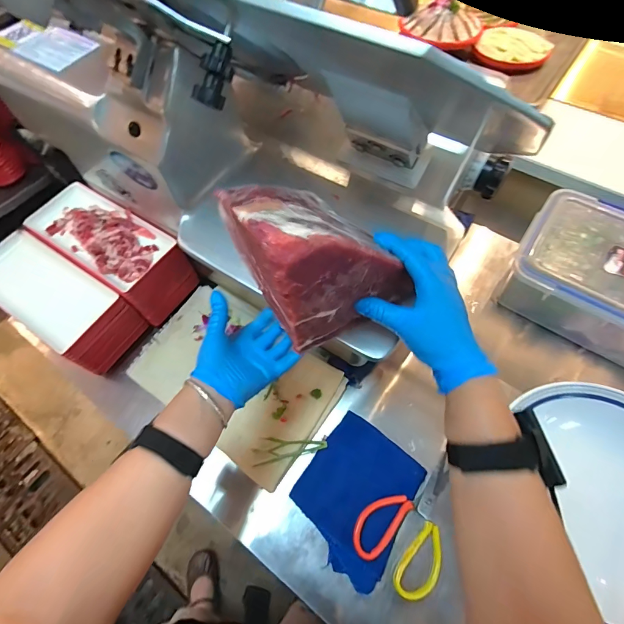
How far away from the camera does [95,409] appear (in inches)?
53.83

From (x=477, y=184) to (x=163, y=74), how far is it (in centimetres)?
44.1

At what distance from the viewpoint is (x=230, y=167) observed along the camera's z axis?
0.537m

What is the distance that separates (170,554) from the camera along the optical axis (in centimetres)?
114.8

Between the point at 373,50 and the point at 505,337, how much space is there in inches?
21.28

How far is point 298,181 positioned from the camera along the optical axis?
55.3 cm

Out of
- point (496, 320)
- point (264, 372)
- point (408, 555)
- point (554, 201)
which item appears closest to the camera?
point (264, 372)

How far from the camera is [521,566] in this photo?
26.6 centimetres

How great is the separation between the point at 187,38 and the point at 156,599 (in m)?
1.441

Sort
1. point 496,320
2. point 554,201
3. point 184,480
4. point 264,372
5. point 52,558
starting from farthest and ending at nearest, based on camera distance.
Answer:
point 496,320, point 554,201, point 264,372, point 184,480, point 52,558

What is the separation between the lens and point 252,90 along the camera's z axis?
56.0 cm

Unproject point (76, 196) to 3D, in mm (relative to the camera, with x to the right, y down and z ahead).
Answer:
(-446, -218, 683)

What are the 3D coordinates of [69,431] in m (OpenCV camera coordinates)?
(-0.899, 0.444, 1.336)

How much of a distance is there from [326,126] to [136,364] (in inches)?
20.34

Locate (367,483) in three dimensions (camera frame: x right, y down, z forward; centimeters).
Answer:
(8.0, 24.8, 52.2)

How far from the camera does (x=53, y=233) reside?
25.53 inches

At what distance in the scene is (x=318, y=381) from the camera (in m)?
0.609

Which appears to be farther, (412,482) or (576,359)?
(576,359)

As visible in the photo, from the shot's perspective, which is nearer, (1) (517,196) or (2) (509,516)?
(2) (509,516)

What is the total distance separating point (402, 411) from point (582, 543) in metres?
0.278

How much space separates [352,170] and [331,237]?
0.306m

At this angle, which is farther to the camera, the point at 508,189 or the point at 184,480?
the point at 508,189

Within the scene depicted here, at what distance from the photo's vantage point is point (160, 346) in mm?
648
